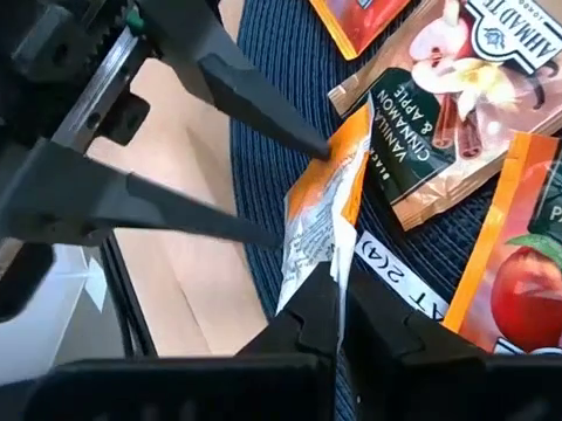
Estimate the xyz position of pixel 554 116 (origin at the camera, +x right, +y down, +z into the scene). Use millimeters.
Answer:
(69, -24, 91)

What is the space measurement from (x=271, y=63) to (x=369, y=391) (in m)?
0.156

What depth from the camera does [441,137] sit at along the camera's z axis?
0.371 ft

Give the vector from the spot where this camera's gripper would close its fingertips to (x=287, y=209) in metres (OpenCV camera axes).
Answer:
(-0.015, -0.019, 0.052)

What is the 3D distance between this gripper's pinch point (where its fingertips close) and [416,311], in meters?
0.038

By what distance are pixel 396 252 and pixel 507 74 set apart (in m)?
0.061

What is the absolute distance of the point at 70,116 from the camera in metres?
0.134

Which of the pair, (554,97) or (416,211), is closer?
(554,97)

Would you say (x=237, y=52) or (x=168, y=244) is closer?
(x=237, y=52)

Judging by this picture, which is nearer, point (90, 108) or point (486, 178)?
point (486, 178)

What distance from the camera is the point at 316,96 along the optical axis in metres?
0.159

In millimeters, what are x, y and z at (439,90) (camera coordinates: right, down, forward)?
(50, -37, 115)

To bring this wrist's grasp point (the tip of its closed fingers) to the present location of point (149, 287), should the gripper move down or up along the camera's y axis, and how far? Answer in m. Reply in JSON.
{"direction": "down", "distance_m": 0.033}

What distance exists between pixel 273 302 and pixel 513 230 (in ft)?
0.336

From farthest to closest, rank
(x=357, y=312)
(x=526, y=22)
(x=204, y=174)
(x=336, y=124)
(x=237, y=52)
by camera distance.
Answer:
(x=204, y=174), (x=336, y=124), (x=237, y=52), (x=526, y=22), (x=357, y=312)

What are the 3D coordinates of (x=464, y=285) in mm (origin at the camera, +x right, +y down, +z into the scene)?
(52, 22, 104)

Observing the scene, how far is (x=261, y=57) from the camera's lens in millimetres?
190

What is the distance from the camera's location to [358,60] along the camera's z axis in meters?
0.144

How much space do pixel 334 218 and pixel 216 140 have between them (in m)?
0.133

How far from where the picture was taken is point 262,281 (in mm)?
173

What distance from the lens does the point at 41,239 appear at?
0.401 feet

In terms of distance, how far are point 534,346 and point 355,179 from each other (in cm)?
6.4

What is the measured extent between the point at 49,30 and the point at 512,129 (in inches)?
5.38

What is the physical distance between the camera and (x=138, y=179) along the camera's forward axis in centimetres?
12.3

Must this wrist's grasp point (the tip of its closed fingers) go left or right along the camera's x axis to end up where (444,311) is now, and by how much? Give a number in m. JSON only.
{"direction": "right", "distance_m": 0.031}

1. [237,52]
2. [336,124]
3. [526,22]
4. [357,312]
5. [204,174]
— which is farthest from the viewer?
[204,174]

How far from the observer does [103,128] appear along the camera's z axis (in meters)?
0.157
